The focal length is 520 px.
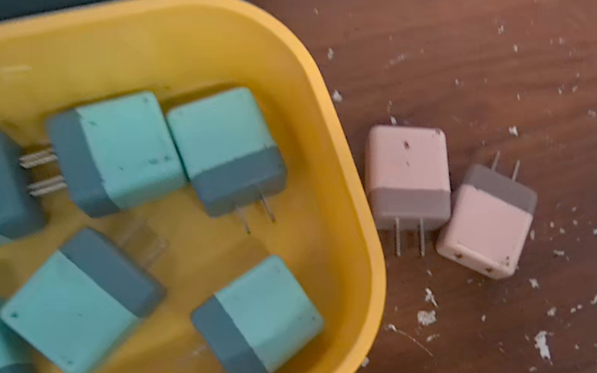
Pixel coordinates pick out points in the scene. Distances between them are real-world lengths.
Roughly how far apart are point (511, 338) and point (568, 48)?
6.93 inches

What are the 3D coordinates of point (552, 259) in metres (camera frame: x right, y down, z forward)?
(0.146, 0.039, 0.271)

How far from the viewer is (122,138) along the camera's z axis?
251 millimetres

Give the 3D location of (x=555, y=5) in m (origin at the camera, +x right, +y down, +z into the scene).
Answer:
(0.167, -0.109, 0.314)

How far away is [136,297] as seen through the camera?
0.233m

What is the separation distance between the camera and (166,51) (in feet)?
0.825

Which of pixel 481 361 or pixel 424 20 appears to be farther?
pixel 424 20

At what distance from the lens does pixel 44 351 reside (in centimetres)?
23.0

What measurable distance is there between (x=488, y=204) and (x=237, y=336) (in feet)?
0.436

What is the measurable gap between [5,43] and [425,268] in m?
0.200

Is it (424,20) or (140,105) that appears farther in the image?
(424,20)

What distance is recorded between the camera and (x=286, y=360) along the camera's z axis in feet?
0.808

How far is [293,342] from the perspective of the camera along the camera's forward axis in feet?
0.756

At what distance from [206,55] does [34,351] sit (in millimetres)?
142

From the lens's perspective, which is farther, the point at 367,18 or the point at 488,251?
the point at 367,18

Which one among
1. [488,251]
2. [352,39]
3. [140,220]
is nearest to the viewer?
[488,251]

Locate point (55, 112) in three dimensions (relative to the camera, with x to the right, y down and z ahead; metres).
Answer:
(-0.104, -0.030, 0.268)

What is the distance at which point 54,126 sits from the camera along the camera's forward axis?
0.253m

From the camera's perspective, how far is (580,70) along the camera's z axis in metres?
0.303

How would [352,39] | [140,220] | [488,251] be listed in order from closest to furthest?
[488,251], [140,220], [352,39]

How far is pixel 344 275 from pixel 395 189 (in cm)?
4.6

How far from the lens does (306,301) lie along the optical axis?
9.22 inches

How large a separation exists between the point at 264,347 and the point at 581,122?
22.3 cm
